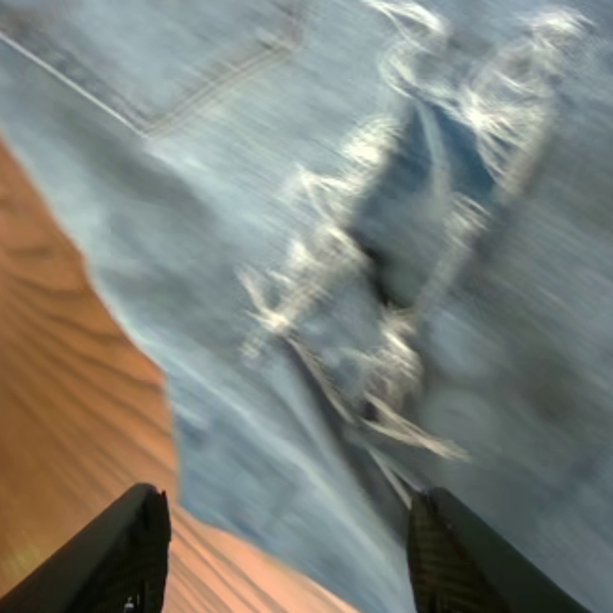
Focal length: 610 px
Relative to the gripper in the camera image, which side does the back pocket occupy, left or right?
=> left
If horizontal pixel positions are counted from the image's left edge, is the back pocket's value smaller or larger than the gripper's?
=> smaller
